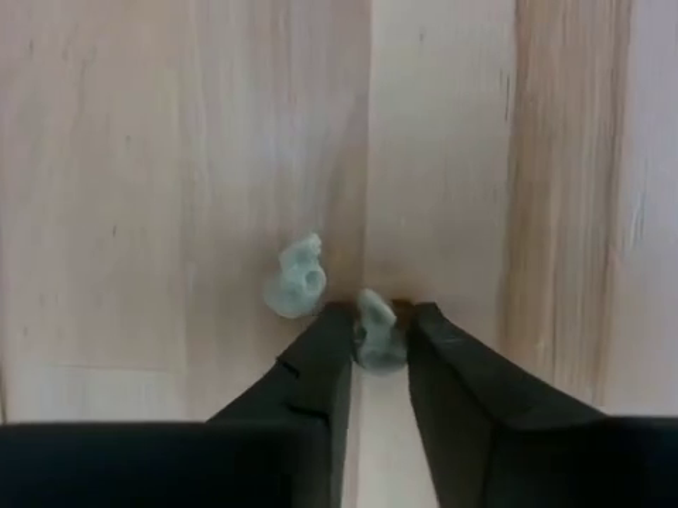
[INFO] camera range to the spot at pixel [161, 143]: 0.106m
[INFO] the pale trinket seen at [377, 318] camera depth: 0.104m
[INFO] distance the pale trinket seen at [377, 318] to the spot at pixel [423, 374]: 0.018m
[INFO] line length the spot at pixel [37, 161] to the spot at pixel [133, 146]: 0.024m
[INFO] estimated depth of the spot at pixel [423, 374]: 0.092m
